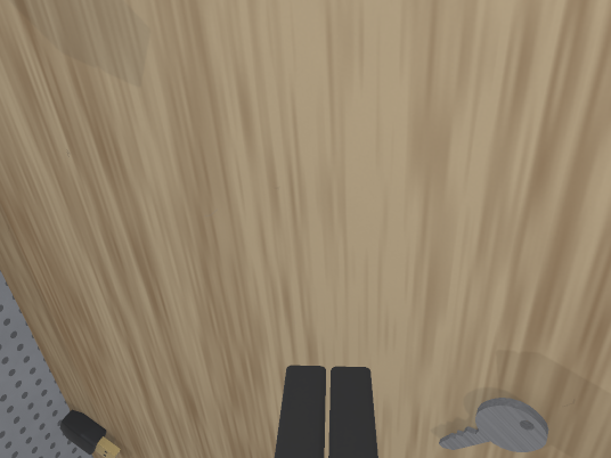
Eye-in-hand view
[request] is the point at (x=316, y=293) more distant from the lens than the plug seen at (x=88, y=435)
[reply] no
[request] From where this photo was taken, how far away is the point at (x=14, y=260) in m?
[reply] 0.248 metres
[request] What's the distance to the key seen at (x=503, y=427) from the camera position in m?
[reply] 0.164 metres
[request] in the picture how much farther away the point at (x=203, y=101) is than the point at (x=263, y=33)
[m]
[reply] 0.020 metres
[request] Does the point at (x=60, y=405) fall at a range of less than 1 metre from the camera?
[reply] yes
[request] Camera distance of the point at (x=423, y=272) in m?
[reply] 0.148 metres
